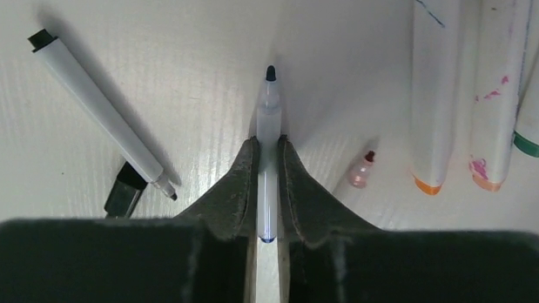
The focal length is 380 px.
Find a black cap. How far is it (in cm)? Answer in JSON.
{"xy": [124, 190], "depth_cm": 15.8}
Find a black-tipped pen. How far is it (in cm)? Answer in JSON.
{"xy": [97, 108], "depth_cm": 14.3}
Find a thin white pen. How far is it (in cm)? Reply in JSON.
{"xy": [268, 110], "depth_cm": 13.7}
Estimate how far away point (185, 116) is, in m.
0.147
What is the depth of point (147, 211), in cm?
17.9
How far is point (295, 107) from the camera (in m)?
0.140
